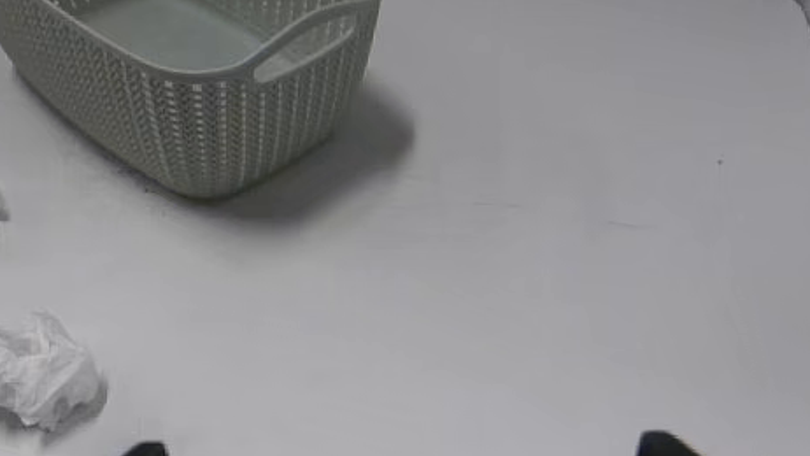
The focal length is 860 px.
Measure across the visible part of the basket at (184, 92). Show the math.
True size ≈ 18.6 cm
Opposite edges: (16, 70), (363, 70)
Size in the image = 363 - 16 = 347 px
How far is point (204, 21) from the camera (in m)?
0.539
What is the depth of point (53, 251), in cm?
41.4
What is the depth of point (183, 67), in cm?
50.9
